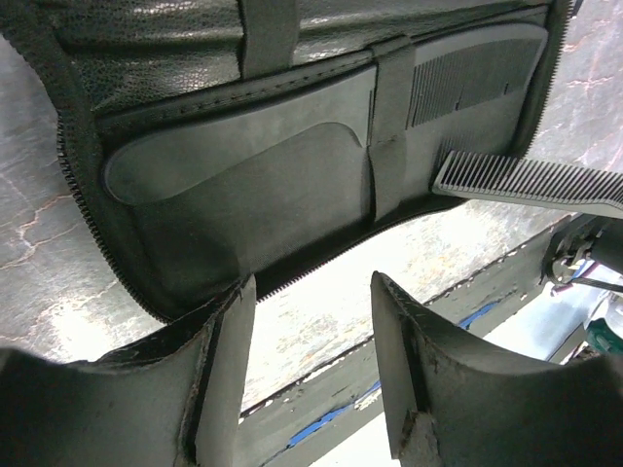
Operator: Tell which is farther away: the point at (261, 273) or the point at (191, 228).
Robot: point at (261, 273)
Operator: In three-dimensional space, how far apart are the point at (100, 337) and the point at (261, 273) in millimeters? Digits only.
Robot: 64
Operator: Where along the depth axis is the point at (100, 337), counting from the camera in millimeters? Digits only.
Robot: 140
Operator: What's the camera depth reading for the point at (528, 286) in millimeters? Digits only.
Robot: 400
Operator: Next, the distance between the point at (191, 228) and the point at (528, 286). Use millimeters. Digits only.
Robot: 383
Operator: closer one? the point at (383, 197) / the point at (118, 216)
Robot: point at (118, 216)
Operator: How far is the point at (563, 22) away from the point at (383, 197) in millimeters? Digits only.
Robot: 122
